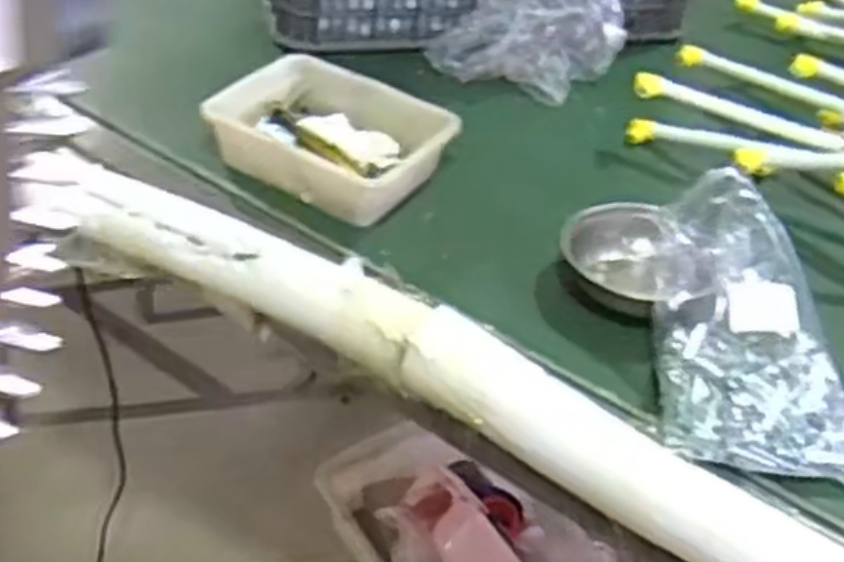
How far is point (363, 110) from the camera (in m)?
1.073
